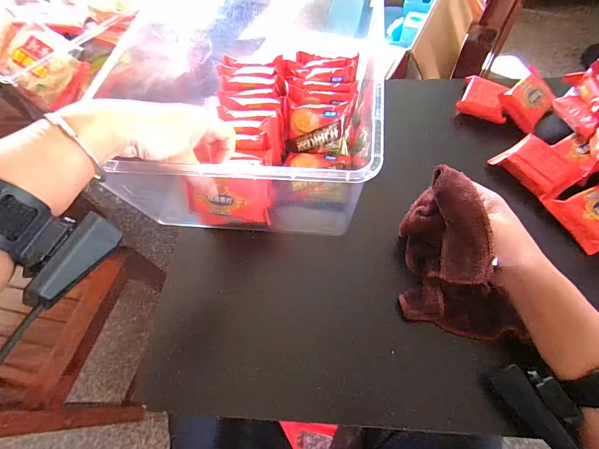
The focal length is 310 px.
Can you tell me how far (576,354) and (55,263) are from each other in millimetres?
398

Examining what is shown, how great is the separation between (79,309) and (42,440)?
581 mm

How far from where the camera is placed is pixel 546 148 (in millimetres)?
397

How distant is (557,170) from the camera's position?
0.38 metres

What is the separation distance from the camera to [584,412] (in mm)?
233

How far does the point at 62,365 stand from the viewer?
0.70 meters

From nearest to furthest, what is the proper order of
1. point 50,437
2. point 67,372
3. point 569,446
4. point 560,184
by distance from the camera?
point 569,446, point 560,184, point 67,372, point 50,437

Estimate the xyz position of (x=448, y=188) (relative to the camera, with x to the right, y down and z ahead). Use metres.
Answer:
(0.138, -0.033, 0.280)

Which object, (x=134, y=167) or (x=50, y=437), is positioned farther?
(x=50, y=437)

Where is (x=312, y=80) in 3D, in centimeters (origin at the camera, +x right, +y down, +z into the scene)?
(2.0, -19.7, 42.7)

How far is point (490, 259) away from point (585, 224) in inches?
7.04

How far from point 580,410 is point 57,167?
1.419 feet

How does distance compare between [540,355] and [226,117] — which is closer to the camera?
[540,355]

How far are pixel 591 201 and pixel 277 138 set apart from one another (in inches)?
15.59

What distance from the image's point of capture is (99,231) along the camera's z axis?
0.25m

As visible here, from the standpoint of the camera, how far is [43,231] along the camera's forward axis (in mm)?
221

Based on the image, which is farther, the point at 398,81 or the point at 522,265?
the point at 398,81

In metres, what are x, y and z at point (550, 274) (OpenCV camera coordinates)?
(0.211, 0.042, 0.250)

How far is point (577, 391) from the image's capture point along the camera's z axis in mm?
237

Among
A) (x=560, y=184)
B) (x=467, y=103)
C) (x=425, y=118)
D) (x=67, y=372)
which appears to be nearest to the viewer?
(x=560, y=184)

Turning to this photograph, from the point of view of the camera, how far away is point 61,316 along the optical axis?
29.49 inches

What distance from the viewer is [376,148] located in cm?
25.7

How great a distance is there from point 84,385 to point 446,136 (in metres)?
0.93
